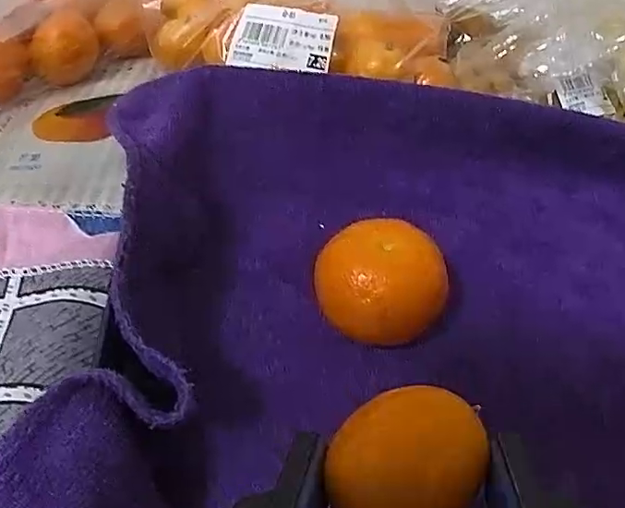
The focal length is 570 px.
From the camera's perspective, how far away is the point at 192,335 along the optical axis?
0.167m

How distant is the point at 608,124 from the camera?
24.0 cm

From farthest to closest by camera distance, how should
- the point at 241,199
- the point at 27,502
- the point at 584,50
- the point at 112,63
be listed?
the point at 112,63, the point at 584,50, the point at 241,199, the point at 27,502

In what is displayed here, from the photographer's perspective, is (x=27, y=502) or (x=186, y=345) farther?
(x=186, y=345)

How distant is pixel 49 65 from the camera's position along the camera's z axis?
270 mm

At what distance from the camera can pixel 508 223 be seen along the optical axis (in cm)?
22.7

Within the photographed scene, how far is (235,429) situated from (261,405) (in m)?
0.011

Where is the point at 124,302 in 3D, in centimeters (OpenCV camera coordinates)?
(-4.8, 1.1, 13.9)

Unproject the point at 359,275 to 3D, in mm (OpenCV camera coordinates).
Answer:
(14, 6, 164)

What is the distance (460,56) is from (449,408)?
231mm

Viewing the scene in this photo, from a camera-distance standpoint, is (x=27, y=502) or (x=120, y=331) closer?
(x=27, y=502)

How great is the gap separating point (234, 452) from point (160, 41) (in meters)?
0.228

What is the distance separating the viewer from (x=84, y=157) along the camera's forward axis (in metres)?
0.238

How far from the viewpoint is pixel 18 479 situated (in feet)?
0.346

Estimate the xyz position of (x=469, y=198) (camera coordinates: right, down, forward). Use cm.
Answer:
(6.6, -2.4, 23.4)

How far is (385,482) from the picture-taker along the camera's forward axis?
96 millimetres

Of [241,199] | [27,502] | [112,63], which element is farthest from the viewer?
[112,63]

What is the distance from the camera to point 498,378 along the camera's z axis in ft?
0.569

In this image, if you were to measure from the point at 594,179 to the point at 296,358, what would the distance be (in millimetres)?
171

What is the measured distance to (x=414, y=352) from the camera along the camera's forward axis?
0.178m

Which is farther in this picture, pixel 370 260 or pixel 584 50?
pixel 584 50

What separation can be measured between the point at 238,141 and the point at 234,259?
0.051m

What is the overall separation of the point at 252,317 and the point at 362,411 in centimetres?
7.7
